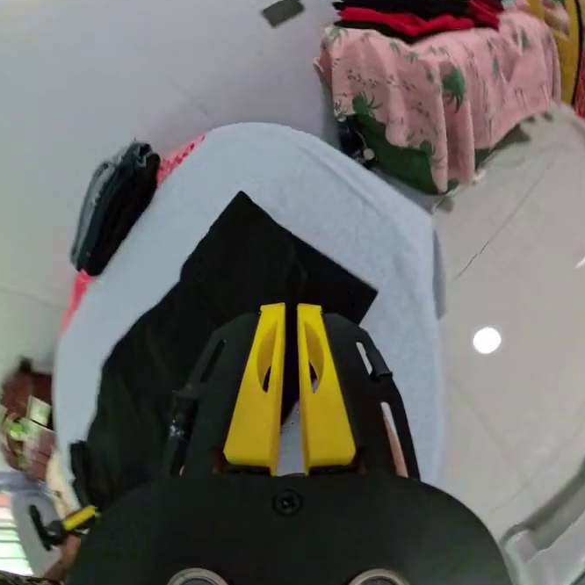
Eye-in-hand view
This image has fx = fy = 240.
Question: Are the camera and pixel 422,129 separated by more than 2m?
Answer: nope

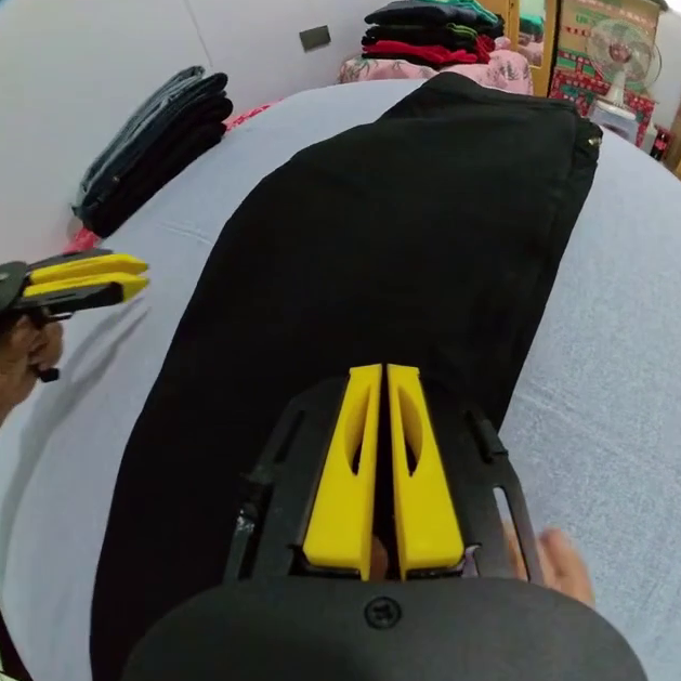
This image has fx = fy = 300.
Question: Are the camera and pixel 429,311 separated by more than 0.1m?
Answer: yep

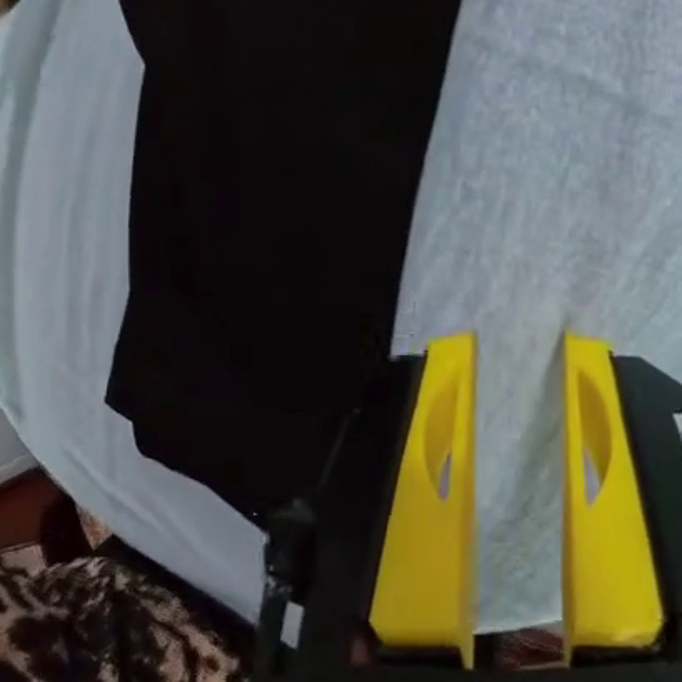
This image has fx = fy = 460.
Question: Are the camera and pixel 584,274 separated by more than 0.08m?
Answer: yep

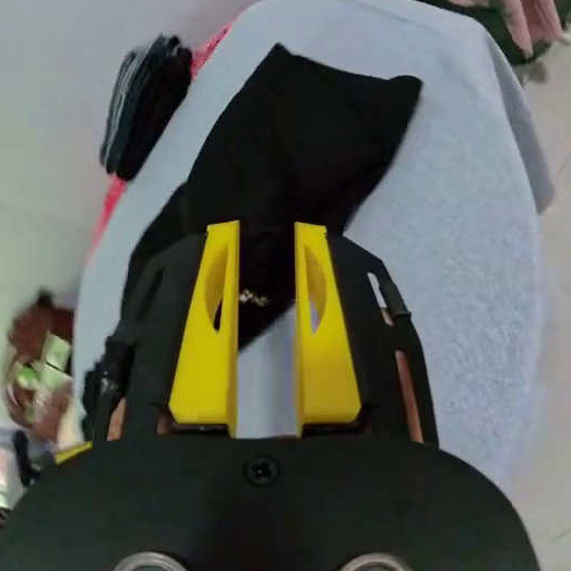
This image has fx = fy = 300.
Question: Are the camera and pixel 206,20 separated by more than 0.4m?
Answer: yep

